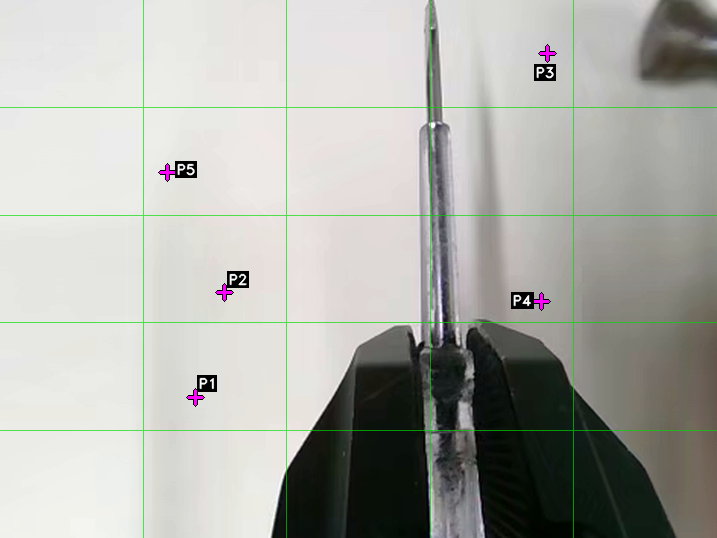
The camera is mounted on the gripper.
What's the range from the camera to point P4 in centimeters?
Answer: Roughly 13.5 cm from the viewpoint.
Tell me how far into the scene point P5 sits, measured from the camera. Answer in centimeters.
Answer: Its depth is about 14.6 cm.
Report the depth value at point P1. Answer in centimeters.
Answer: Looks like 13.1 cm.
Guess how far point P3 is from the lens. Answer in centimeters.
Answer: The depth is 15.1 cm.
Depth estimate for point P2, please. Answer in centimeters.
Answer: Somewhere near 13.8 cm.
